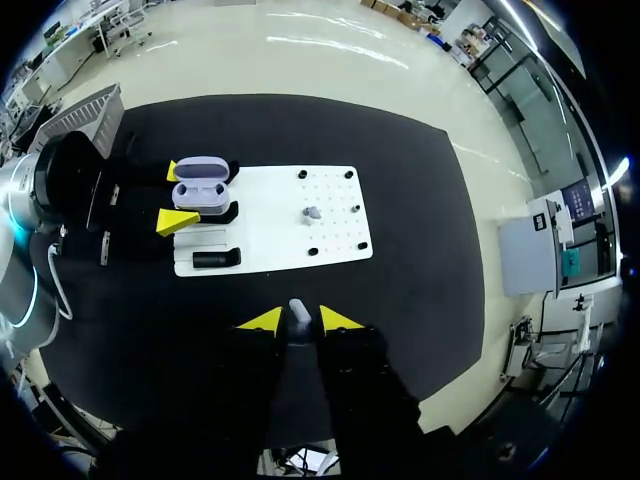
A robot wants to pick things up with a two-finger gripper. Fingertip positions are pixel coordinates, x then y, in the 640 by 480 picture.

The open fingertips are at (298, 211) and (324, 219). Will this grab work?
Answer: Yes

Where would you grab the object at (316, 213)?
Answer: [[297, 227], [320, 206]]

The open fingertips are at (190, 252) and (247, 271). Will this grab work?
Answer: Yes

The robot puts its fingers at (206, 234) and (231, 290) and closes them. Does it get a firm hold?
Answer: No

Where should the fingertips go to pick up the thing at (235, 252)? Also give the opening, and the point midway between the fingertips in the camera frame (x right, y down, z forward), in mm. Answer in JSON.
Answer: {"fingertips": [[218, 244], [219, 275]], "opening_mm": 42, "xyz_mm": [-118, 35, 263]}

